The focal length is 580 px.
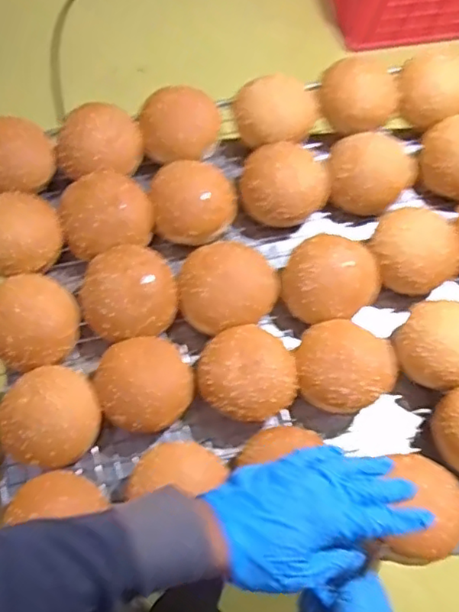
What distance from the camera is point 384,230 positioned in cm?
64.8

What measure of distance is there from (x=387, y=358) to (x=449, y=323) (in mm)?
76

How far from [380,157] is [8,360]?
463 mm

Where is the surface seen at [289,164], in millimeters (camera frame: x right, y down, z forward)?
(62, -153, 675)

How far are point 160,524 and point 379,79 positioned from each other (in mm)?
589

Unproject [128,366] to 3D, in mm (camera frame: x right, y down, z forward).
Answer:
(-99, 60, 555)

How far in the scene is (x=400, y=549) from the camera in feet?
1.63

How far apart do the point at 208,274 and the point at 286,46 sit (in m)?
1.85

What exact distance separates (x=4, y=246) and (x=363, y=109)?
1.422 ft

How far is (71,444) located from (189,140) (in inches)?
14.35

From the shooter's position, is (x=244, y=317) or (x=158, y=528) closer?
(x=158, y=528)

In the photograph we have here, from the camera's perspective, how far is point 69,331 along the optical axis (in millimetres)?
575

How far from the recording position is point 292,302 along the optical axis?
0.63 m

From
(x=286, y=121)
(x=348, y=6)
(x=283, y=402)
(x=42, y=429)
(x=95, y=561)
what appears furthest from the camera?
(x=348, y=6)

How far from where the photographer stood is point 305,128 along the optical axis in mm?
715

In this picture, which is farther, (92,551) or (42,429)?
(42,429)

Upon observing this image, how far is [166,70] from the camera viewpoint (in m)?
2.05

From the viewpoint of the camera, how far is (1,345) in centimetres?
55.1

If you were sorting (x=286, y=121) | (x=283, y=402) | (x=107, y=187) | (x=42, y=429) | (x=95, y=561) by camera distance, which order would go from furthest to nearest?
(x=286, y=121), (x=107, y=187), (x=283, y=402), (x=42, y=429), (x=95, y=561)

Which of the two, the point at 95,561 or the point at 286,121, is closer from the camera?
the point at 95,561

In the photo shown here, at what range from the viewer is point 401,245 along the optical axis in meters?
0.64

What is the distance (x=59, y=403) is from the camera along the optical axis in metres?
0.52

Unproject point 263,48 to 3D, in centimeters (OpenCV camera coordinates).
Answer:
(10.8, -90.2, 219.8)
